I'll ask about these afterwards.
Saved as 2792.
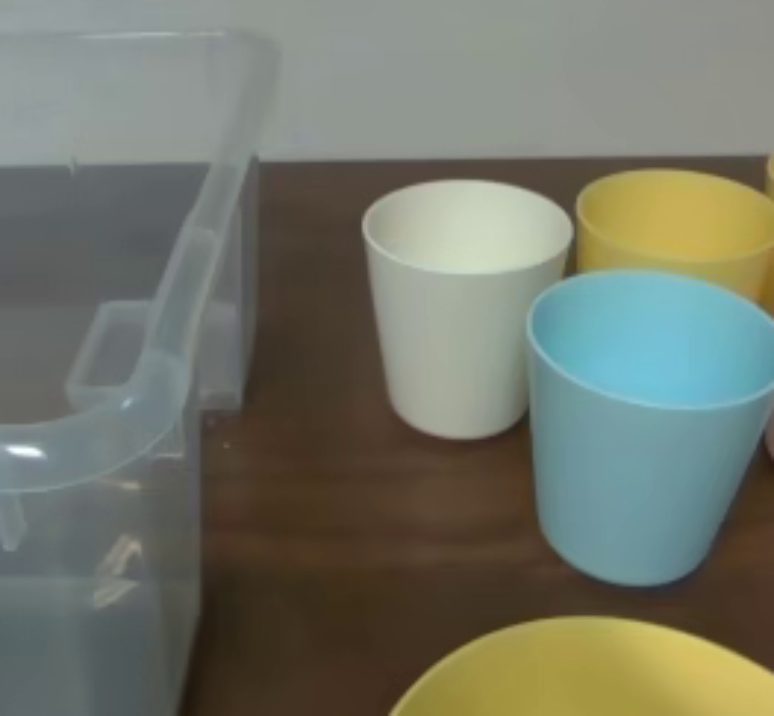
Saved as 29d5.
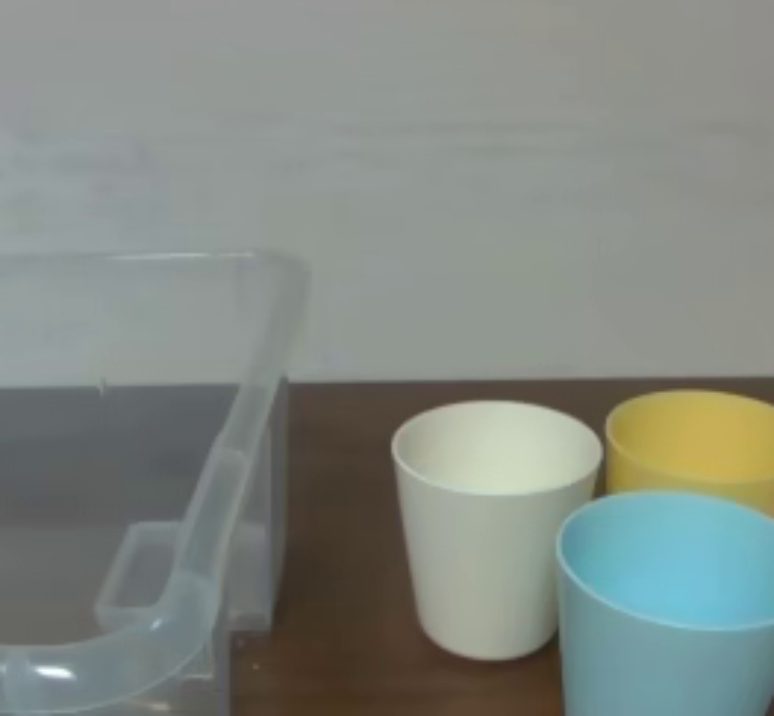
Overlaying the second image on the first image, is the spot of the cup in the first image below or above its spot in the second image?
Above
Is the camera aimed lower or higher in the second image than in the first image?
Higher
